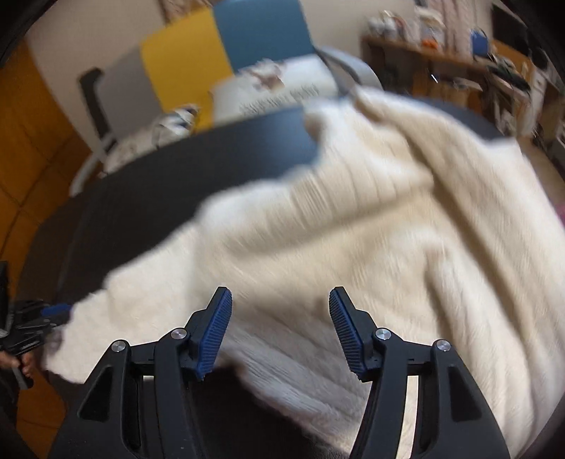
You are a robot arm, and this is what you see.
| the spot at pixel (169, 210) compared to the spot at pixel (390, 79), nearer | the spot at pixel (169, 210) |
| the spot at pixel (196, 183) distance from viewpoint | 29.1 cm |
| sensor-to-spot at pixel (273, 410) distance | 12.8 cm |
